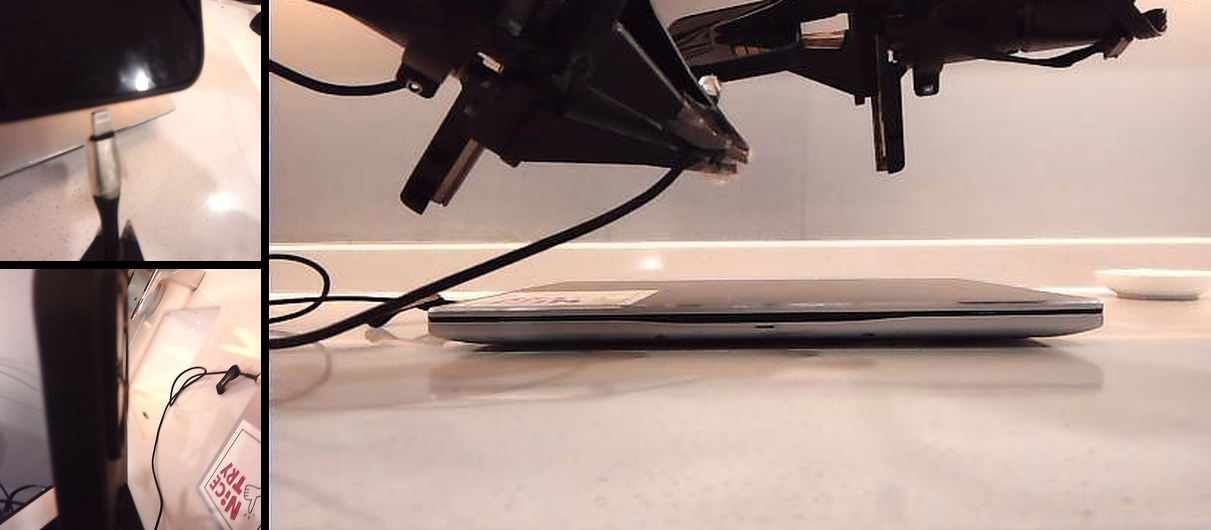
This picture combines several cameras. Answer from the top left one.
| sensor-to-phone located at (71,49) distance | 6 cm |
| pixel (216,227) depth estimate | 26 cm |
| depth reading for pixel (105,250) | 8 cm |
